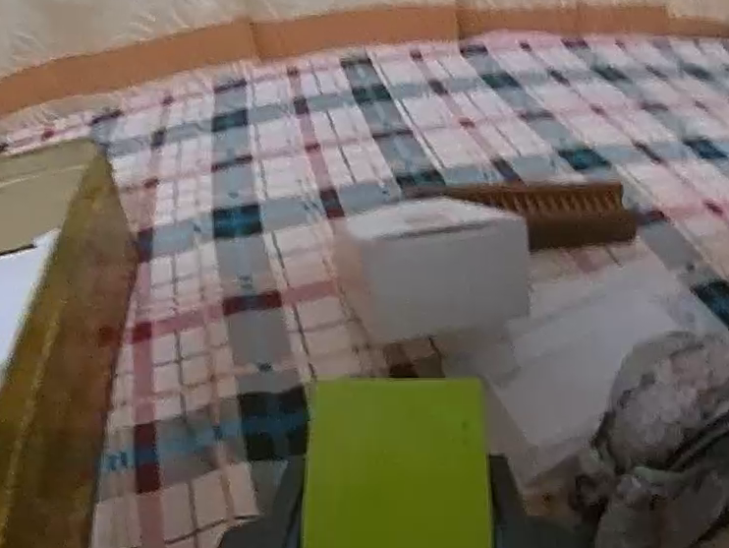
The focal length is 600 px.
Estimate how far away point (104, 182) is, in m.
0.195
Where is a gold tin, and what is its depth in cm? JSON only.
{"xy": [48, 399], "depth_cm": 13.3}
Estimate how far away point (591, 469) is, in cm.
12.8
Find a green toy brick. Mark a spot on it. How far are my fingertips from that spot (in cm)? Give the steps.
Where the fingertips would meet: pixel (394, 479), depth: about 13.1 cm
Green toy brick: pixel (396, 482), depth: about 9.7 cm
Forward = object depth - fingertip depth = 9.7 - 13.1 = -3.4 cm
Right of the fingertips: about 0.0 cm
Down from the fingertips: about -0.8 cm
Total distance = sqrt(forward^2 + right^2 + down^2) = sqrt((-3.4)^2 + 0.0^2 + (-0.8)^2) = 3.5 cm
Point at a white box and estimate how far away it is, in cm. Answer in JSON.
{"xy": [444, 280], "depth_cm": 14.0}
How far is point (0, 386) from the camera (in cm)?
11.2
